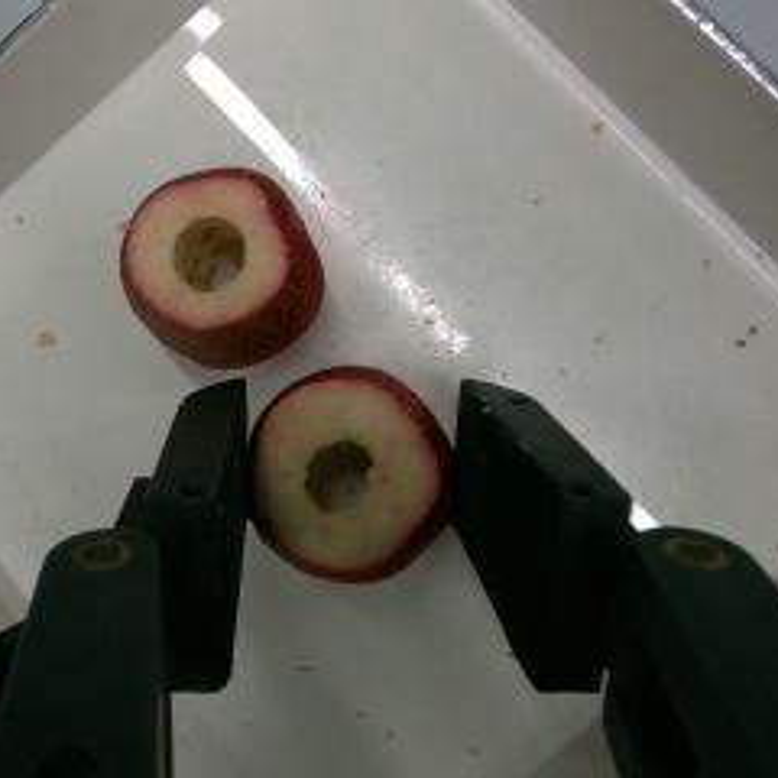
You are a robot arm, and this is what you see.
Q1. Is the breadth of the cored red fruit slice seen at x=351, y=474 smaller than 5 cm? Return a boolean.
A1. true

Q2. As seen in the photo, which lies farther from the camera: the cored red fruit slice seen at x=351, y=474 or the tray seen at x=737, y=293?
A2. tray

